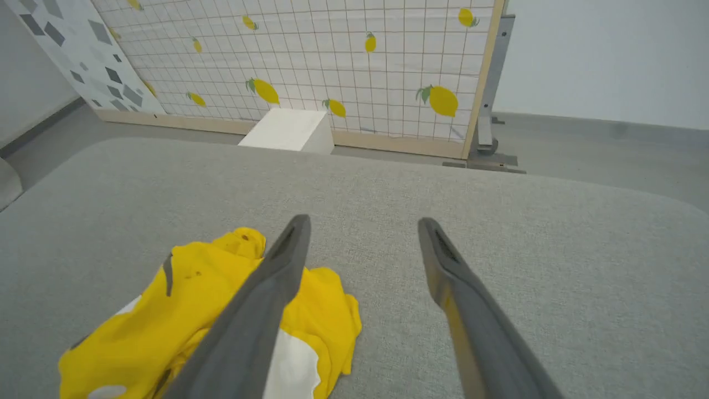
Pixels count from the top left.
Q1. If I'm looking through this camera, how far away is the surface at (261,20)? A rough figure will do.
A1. 75 centimeters.

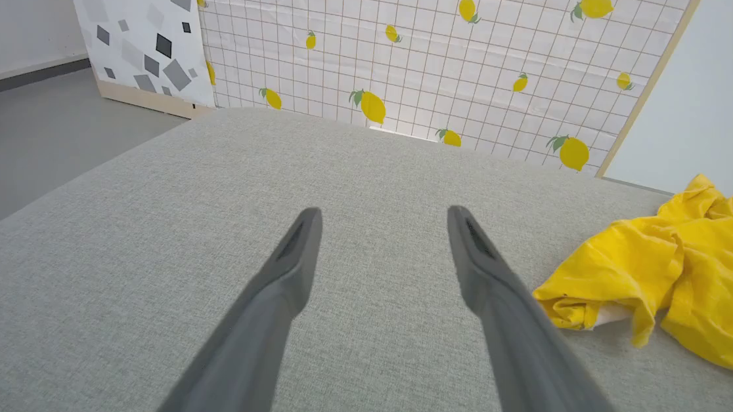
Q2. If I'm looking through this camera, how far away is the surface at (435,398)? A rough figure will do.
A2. 18 centimeters.

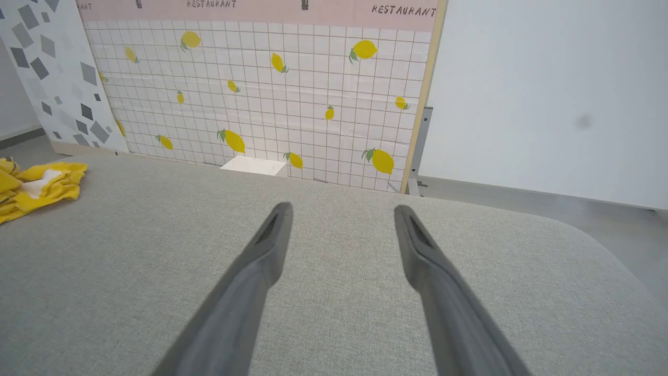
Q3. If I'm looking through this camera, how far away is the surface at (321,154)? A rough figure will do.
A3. 97 centimeters.

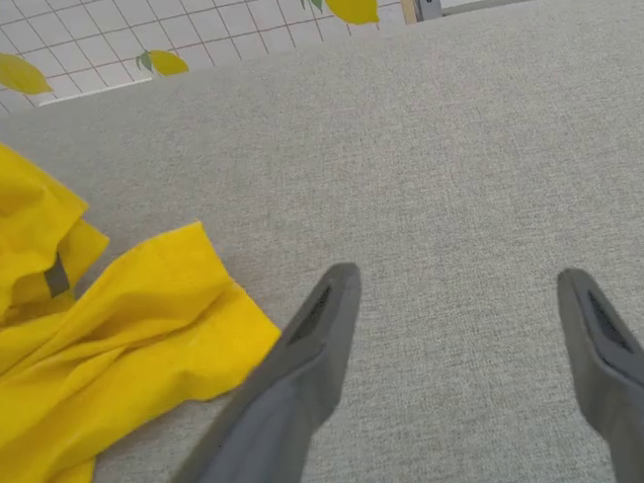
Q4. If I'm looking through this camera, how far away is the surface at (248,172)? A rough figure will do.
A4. 29 centimeters.

